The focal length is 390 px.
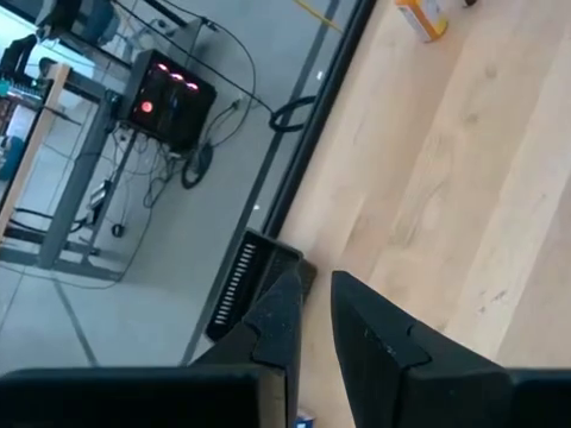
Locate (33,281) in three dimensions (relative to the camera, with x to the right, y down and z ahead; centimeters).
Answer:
(-263.3, 70.4, 392.3)

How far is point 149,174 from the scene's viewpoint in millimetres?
2866

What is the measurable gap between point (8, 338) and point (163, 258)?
2.893 meters

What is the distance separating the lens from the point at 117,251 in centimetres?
286.1

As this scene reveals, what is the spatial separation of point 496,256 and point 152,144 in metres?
2.687

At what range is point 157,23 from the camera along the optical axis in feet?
10.460

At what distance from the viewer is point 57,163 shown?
108.39 inches

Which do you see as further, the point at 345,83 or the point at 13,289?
the point at 13,289

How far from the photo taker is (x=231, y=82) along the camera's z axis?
2414 mm

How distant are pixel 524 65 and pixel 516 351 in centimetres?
26.9

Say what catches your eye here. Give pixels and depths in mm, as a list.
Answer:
- black frame rail [309, 131]: 536 mm

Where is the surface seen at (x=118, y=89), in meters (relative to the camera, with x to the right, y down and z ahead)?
(-1.101, -0.818, 2.503)

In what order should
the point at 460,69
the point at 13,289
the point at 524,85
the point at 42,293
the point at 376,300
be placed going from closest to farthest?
the point at 376,300 → the point at 524,85 → the point at 460,69 → the point at 42,293 → the point at 13,289

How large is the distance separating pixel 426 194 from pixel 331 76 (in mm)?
230

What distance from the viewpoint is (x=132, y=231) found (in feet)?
9.140

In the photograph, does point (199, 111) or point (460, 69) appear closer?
point (460, 69)

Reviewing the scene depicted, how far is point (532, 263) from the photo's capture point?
0.326 metres

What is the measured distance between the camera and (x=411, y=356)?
0.062 m
